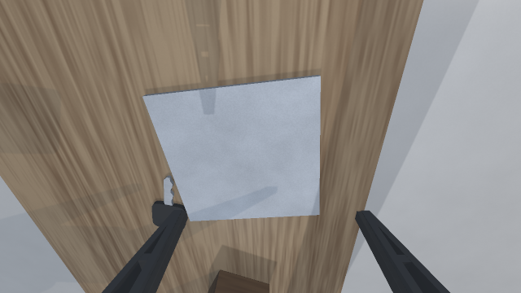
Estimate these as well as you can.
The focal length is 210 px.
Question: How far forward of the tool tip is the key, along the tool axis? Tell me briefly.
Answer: That'd be 5.3 centimetres.

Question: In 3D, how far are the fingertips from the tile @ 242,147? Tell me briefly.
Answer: Looks like 5.2 centimetres.

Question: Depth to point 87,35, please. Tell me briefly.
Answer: 11.8 centimetres from the camera.

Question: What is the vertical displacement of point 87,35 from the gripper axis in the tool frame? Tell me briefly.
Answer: 7.9 centimetres up in the wrist view.

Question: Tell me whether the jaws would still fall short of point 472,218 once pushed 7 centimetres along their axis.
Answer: no

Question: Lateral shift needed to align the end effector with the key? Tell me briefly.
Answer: My estimate is 8.2 centimetres left.

